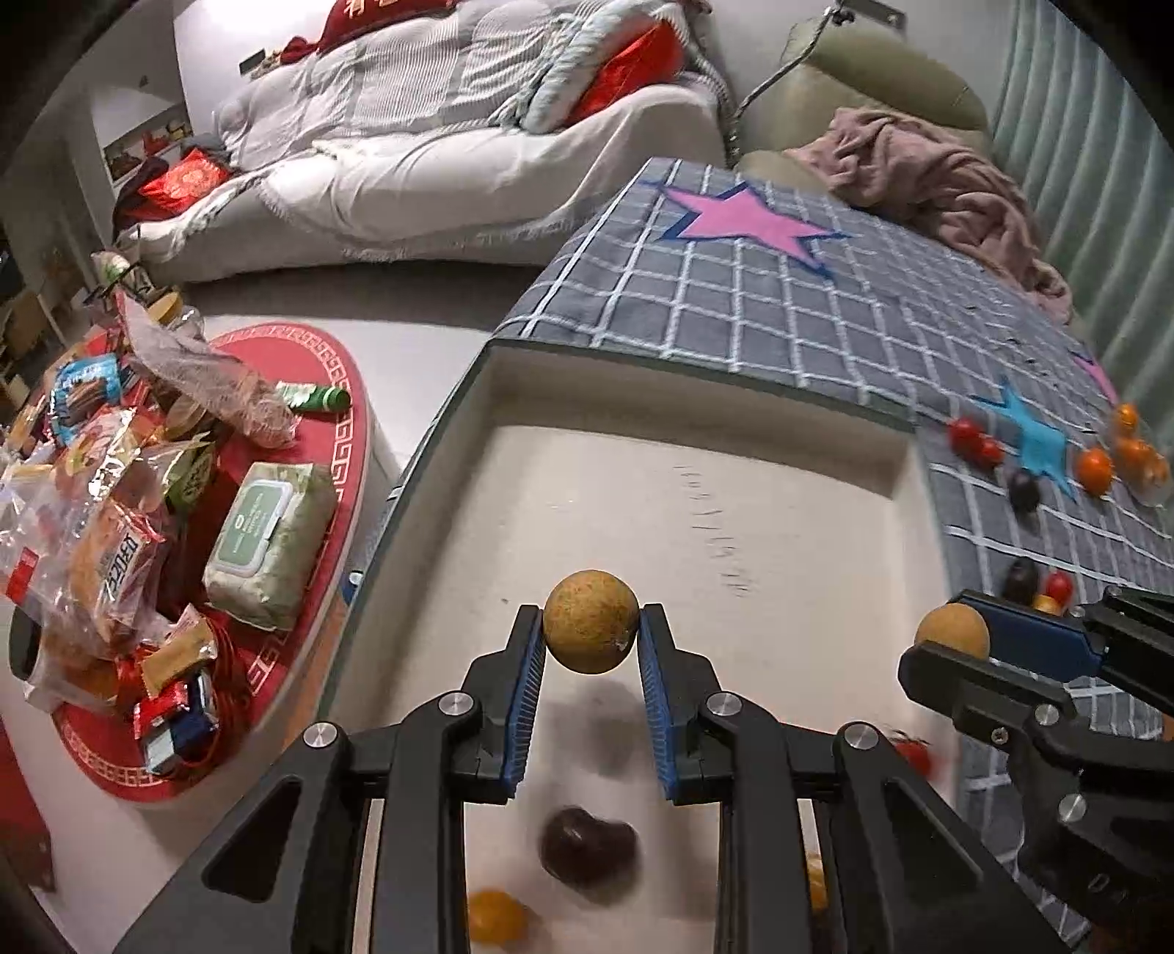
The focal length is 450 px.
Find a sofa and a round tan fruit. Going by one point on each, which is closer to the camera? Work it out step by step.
Sofa: pixel (456, 162), depth ≈ 79.4 cm
Round tan fruit: pixel (591, 632), depth ≈ 10.6 cm
Comparison: 10.6 < 79.4
Closer to the camera: round tan fruit
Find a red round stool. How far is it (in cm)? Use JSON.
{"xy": [348, 443], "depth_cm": 45.0}
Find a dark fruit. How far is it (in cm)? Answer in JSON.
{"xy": [588, 845], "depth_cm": 9.6}
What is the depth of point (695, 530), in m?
0.177
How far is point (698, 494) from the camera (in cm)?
18.5
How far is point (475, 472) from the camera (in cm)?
19.0
